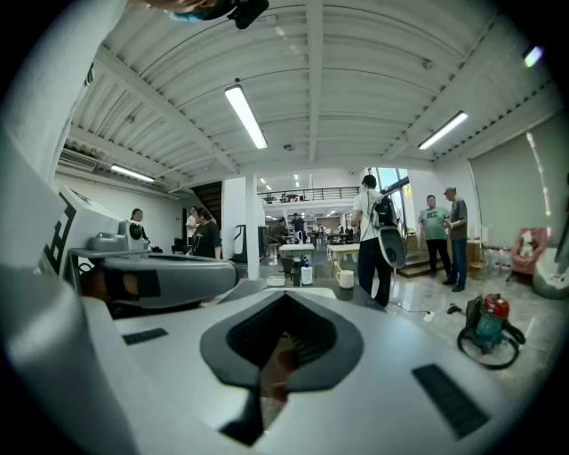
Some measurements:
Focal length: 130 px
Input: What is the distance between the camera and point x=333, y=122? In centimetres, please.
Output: Close to 174.6 centimetres.
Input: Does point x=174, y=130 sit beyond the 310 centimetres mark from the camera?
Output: No.
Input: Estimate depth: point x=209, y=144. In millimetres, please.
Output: The depth is 2005 millimetres.
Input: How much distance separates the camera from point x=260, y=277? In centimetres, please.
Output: Approximately 309.0 centimetres.
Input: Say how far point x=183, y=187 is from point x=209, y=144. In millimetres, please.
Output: Best guess: 2083 millimetres.
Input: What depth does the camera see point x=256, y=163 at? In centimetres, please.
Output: The depth is 299.6 centimetres.
